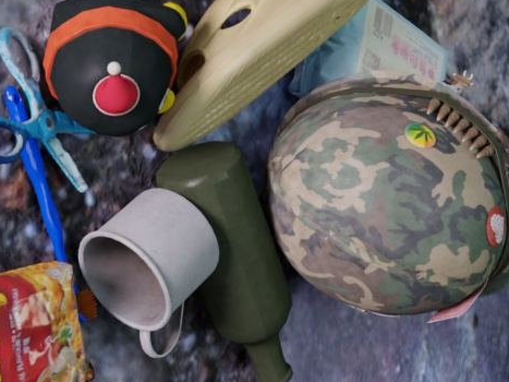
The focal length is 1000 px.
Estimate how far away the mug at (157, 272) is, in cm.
74.0
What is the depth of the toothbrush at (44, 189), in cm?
72.4
